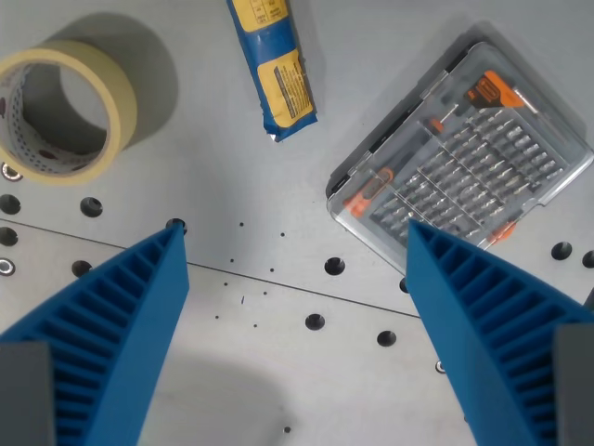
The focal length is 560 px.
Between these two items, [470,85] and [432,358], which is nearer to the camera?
[470,85]

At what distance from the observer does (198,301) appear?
50.5 centimetres

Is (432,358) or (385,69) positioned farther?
(432,358)

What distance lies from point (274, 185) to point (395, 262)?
12.0 cm

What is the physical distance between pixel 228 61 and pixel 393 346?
294 millimetres

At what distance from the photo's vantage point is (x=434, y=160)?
0.43 meters

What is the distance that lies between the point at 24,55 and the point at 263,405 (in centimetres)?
37.1

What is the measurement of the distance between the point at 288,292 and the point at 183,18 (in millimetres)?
241

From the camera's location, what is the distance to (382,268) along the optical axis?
1.622 ft

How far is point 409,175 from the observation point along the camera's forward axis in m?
0.44

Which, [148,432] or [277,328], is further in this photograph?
[148,432]

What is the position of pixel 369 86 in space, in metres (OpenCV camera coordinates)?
(0.053, -0.108, 0.428)

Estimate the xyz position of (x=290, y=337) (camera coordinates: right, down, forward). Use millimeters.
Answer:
(-9, 102, 523)

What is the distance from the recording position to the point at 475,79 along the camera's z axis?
408mm

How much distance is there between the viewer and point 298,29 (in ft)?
1.35

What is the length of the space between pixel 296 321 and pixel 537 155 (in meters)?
0.25

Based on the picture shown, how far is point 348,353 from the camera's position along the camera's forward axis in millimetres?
532

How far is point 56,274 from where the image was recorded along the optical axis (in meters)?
0.49

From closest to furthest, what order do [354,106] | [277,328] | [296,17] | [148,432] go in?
1. [296,17]
2. [354,106]
3. [277,328]
4. [148,432]

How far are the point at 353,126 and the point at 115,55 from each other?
0.19 metres

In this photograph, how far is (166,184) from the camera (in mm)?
460

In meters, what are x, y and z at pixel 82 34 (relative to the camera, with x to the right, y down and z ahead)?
(-0.158, -0.141, 0.412)

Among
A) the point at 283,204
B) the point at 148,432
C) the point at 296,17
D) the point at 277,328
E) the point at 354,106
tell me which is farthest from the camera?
the point at 148,432
